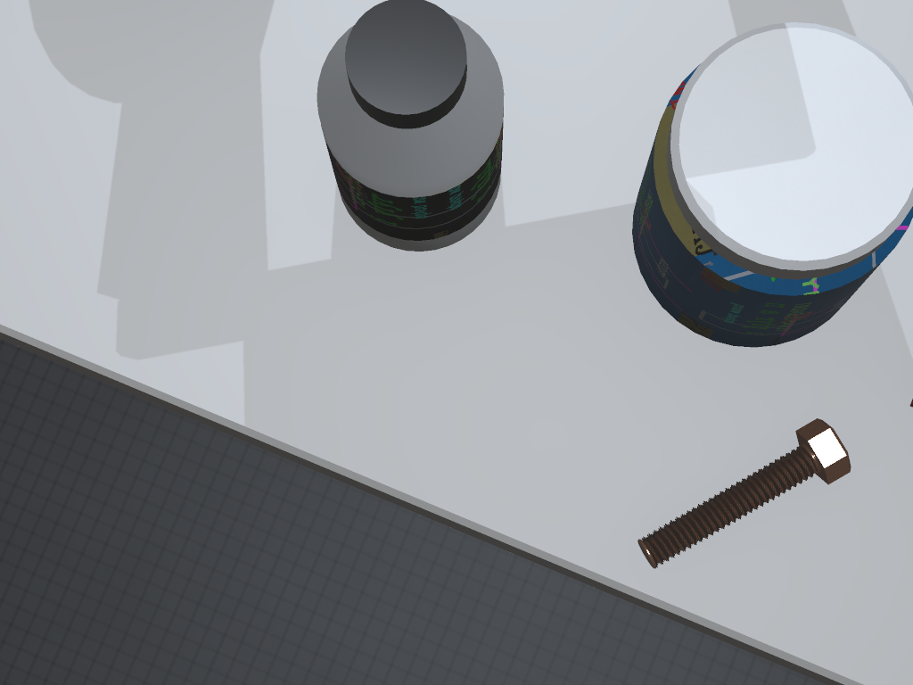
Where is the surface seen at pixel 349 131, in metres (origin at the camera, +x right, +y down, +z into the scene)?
(-0.027, -0.054, 0.544)

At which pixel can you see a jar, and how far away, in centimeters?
(775,184), 52.5 centimeters

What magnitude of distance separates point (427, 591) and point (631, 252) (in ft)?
2.317

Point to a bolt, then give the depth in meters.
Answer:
(752, 491), 0.603 meters

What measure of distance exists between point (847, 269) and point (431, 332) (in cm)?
13.8

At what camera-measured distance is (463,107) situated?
21.18 inches

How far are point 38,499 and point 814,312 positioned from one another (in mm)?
835

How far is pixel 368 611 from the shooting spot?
1.306 metres

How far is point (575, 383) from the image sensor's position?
62.1cm

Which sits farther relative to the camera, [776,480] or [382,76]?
[776,480]

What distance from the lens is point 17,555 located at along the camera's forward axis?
51.73 inches

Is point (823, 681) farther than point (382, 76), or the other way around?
point (823, 681)

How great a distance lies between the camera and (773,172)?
1.723 feet

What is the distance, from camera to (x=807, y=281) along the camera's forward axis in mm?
538

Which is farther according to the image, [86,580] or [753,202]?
[86,580]

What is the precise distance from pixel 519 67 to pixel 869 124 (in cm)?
14.2

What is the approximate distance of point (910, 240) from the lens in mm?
628

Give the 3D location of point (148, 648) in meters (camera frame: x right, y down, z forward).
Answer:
(-0.189, 0.188, 1.303)

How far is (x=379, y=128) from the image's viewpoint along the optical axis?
53.6 centimetres
